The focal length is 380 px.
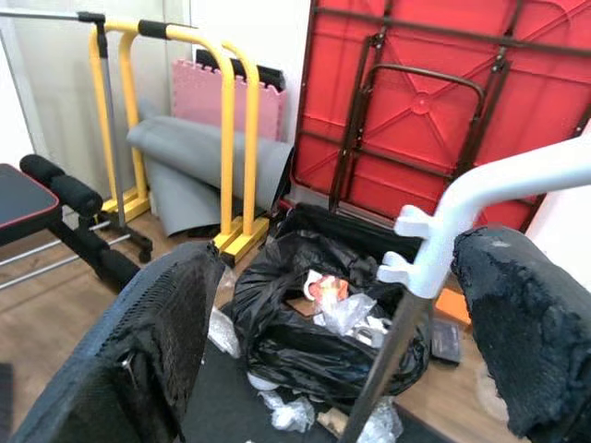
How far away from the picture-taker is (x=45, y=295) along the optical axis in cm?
118.3

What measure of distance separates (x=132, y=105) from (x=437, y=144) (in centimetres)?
110.0

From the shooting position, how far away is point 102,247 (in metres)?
1.034

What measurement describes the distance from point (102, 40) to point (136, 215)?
2.354 feet

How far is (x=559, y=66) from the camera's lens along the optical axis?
0.992m

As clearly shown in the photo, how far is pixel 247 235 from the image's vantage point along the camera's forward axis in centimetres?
146.9

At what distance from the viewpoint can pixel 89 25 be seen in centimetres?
135.2

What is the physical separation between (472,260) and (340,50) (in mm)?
1304

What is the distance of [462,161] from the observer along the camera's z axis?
1163mm

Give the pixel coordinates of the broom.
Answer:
[434, 245]

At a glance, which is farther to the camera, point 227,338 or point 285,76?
point 285,76

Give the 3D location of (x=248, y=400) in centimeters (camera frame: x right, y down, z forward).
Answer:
(-11.7, 46.3, 95.6)

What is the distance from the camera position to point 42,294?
118.6cm

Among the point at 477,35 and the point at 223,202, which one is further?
the point at 223,202

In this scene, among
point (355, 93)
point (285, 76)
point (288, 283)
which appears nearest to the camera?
point (288, 283)

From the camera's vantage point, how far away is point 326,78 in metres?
1.322

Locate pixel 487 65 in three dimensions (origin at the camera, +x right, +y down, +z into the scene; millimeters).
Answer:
(545, -431, 1064)

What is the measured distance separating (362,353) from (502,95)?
82.4cm
